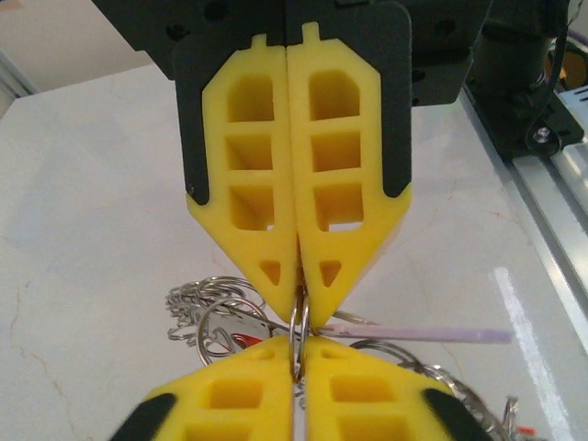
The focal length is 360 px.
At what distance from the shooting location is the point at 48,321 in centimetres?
34.2

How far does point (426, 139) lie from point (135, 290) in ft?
1.062

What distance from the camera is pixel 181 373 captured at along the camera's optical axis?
282 mm

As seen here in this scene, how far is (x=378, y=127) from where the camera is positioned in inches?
3.02

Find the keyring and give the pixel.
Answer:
(294, 323)

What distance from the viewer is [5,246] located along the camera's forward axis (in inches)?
16.53

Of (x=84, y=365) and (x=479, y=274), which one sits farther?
(x=84, y=365)

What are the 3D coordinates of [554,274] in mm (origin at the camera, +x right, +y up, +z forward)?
(191, -40, 263)

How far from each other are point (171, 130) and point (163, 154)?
0.157ft

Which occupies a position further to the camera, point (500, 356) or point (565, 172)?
point (565, 172)

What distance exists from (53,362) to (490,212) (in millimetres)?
399

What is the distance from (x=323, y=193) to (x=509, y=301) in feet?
0.781

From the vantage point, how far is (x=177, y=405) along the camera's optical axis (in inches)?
2.43

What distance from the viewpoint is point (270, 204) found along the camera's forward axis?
0.304 feet

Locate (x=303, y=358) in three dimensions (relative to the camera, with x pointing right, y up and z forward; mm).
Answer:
(2, -30, 78)

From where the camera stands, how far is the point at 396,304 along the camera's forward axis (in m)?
0.276

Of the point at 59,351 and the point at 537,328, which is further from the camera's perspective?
the point at 59,351

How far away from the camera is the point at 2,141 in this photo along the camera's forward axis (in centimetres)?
57.3
